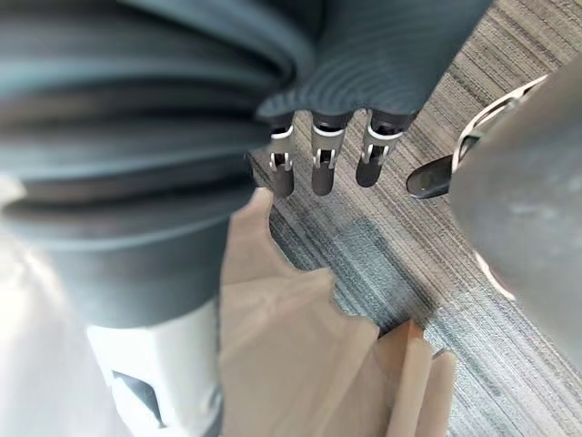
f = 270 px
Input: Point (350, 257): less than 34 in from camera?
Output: yes
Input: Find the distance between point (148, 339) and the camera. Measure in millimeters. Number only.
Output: 61
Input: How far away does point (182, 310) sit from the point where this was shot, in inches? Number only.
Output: 2.4
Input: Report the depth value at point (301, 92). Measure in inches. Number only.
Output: 3.1
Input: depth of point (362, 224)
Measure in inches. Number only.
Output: 24.0
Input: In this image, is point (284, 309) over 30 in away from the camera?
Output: no
